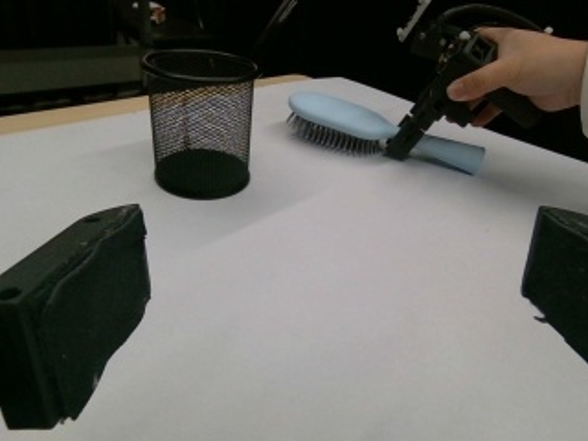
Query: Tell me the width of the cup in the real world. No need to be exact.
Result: 8 cm
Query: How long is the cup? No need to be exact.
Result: 12 cm
